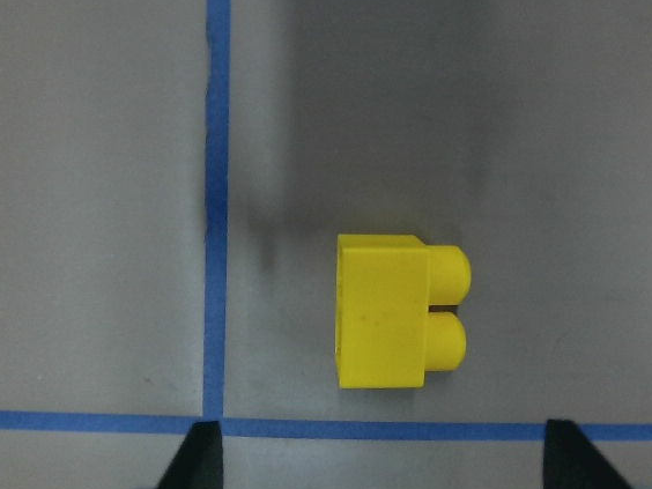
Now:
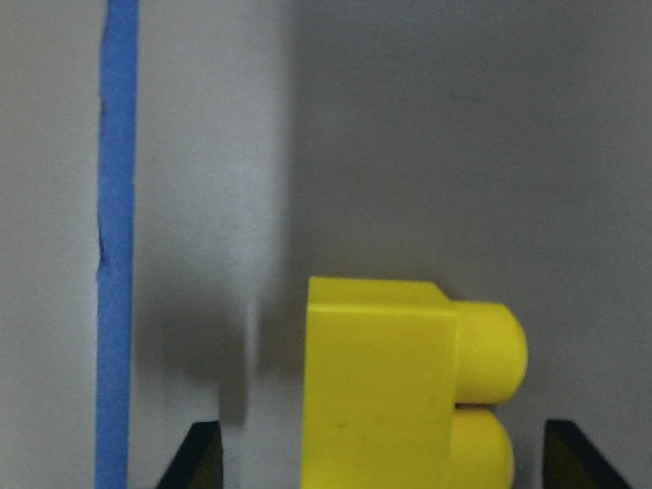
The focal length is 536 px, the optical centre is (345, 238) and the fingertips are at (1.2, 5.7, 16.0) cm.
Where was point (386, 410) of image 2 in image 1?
[389, 309]
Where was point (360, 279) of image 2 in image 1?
[369, 233]
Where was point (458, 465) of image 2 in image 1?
[432, 342]
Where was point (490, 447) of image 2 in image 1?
[452, 332]
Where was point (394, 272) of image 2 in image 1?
[390, 228]
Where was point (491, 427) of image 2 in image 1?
[452, 319]
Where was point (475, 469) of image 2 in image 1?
[443, 344]
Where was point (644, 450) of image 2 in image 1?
[552, 337]
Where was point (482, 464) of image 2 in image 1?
[447, 342]
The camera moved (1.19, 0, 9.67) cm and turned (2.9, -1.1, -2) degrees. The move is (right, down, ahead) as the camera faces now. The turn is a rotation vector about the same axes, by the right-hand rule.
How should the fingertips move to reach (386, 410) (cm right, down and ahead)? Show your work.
In image 1: (389, 309)
Lens distortion: small
With the camera's turn undone = (389, 309) rotated by (-2.9, 1.1, 2) degrees = (397, 339)
Shift in y = 339 - 410 = -71 px
Pixels from centre = 339 - 238 = 101 px
Depth = (focal length × move down - pixels from centre × move ahead) / shift = (536 × 0 - 101 × 9.67) / (-71) = (0 - 976.67) / (-71) = -976.67 / (-71) = 13.8 cm
Right of the camera = (x - centre x) × depth / focal length = (386 - 345) × 13.8 / 536 = 1.1 cm
Down from the camera = (y - centre y) × depth / focal length = (410 - 238) × 13.8 / 536 = 4.4 cm
Offset = (right, down, depth) - fingertips = (1.1, 4.4, 13.8) - (1.2, 5.7, 16.0) = (-0.1, -1.3, -2.2) cm
Is that point where the fingertips would close? maybe
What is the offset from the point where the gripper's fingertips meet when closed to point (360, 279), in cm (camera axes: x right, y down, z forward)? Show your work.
In image 1: (369, 233)
Lens distortion: small
With the camera's turn undone = (369, 233) rotated by (-2.9, 1.1, 2) degrees = (379, 261)
Shift in x = 379 - 360 = 19 px
Pixels from centre = 379 - 345 = 34 px
Depth = (focal length × move right - pixels from centre × move ahead) / shift = (536 × 1.19 - 34 × 9.67) / 19 = (637.84 - 328.78) / 19 = 309.06 / 19 = 16.3 cm
Right of the camera = (x - centre x) × depth / focal length = (360 - 345) × 16.3 / 536 = 0.5 cm
Down from the camera = (y - centre y) × depth / focal length = (279 - 238) × 16.3 / 536 = 1.2 cm
Offset = (right, down, depth) - fingertips = (0.5, 1.2, 16.3) - (1.2, 5.7, 16.0) = (-0.7, -4.5, 0.3) cm
Is that point where the fingertips would close? no
